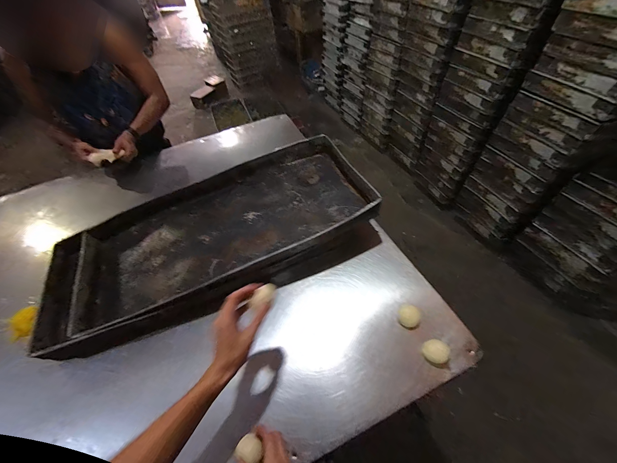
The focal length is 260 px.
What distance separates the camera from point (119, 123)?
1.100 meters

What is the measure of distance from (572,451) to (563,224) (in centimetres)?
90.5

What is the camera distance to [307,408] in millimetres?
539

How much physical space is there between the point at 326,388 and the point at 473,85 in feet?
5.042

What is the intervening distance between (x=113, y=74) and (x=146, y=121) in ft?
0.590

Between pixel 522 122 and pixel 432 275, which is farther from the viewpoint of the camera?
pixel 432 275

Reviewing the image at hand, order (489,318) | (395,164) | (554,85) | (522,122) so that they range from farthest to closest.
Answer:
(395,164) → (489,318) → (522,122) → (554,85)

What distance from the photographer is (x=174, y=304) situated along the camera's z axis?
0.657 metres

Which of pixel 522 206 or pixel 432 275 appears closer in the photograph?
pixel 522 206

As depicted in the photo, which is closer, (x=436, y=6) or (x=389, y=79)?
(x=436, y=6)

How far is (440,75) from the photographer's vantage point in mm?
1463

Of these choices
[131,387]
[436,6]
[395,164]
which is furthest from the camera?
[395,164]

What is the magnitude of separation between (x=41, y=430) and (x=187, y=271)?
0.414 m

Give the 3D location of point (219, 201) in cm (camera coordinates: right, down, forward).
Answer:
(-28.2, -9.4, 84.1)

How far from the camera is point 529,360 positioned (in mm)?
1345

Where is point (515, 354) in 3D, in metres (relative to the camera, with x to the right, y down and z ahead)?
(1.093, 0.647, 1.398)

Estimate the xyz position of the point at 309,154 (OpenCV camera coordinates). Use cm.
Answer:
(0.4, -26.1, 90.0)

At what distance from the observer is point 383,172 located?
211.7cm

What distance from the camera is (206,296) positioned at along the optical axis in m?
0.660

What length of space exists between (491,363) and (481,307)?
0.986 ft

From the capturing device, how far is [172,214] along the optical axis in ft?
2.729

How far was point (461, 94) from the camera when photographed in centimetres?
139.9

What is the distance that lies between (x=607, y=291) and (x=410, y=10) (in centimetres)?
194.7
